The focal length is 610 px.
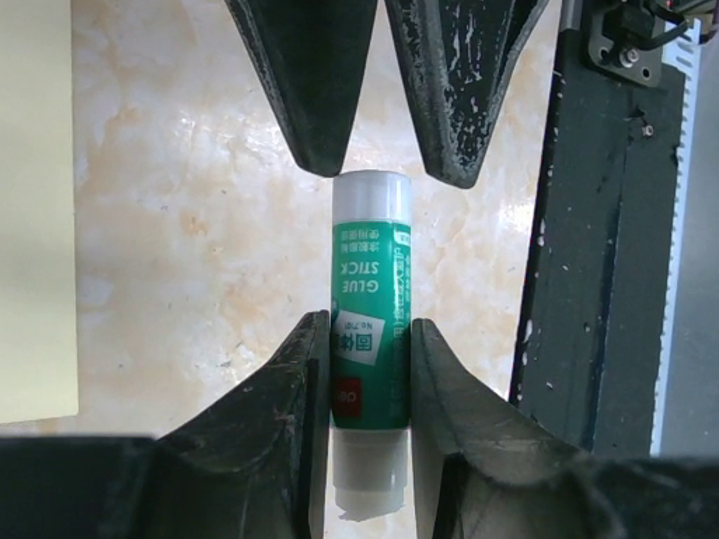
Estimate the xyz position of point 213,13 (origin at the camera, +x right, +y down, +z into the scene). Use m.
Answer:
(-0.076, -0.133, 0.311)

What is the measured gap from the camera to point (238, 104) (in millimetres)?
315

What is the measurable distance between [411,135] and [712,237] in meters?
0.264

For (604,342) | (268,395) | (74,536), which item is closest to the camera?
(74,536)

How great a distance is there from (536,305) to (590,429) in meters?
0.092

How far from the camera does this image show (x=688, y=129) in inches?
17.66

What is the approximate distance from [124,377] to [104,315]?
3.1 centimetres

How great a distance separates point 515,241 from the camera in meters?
0.385

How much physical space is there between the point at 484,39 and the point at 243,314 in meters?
0.225

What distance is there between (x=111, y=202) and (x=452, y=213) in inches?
7.50

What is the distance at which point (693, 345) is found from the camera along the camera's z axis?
0.440m

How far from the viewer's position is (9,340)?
0.268m

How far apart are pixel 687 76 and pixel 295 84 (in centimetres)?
43.1

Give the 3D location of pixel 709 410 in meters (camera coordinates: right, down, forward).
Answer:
(0.260, 0.105, 0.444)

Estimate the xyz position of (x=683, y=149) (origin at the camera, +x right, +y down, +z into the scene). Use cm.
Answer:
(24.2, -9.0, 44.5)

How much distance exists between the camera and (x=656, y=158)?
0.432 meters

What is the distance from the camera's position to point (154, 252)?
0.295 m

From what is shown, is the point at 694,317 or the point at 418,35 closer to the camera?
the point at 418,35

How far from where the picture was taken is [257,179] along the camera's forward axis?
1.041 feet

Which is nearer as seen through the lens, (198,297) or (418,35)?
(418,35)

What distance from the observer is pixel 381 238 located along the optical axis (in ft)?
0.455

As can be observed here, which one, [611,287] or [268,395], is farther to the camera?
[611,287]

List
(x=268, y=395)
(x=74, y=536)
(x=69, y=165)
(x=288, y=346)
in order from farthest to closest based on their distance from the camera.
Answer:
1. (x=69, y=165)
2. (x=288, y=346)
3. (x=268, y=395)
4. (x=74, y=536)
